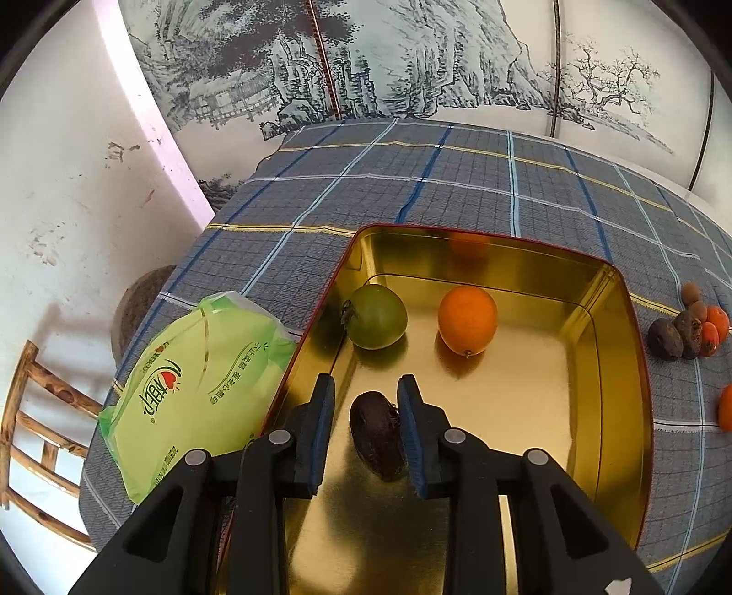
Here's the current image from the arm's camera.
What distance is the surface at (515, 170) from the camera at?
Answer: 28.1 centimeters
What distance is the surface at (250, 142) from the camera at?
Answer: 58.6 centimeters
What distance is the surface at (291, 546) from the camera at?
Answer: 10.7 centimeters
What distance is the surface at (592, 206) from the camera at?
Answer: 22.7 centimeters
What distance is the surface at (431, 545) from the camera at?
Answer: 10.1 centimeters
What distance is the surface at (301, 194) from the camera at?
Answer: 30.6 centimeters
